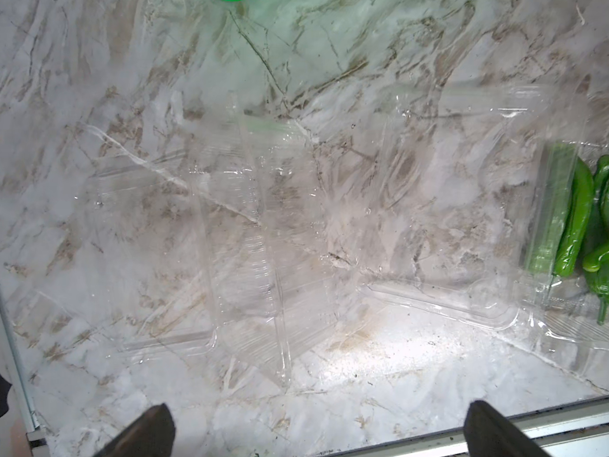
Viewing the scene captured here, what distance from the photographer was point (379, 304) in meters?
0.275

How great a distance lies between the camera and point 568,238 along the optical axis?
237mm

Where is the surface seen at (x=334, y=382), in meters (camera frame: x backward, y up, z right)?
(-0.281, -0.141, 0.030)

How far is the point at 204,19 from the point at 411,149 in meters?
0.229

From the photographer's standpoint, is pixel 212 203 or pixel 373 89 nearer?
pixel 373 89

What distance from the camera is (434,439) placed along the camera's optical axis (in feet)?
0.871

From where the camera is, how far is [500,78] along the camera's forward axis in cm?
26.0

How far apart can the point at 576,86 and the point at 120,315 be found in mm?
475

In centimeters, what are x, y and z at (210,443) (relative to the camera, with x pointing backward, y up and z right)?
(-30.1, -20.9, -9.7)

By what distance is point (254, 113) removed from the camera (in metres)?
0.295

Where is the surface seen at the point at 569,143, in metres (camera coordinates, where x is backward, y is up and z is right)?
(-0.252, 0.069, 0.231)

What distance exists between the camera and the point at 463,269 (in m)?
0.263

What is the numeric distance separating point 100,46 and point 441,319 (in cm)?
41.7

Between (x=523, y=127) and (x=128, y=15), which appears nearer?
(x=523, y=127)

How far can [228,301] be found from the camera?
11.75 inches

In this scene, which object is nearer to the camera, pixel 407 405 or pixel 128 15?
pixel 407 405

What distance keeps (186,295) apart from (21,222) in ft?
0.643

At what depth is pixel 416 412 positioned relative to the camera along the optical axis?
0.269 metres

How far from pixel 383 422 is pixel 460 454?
77 mm

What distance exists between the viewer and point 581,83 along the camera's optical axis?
0.821 ft

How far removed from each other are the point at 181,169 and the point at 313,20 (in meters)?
0.182
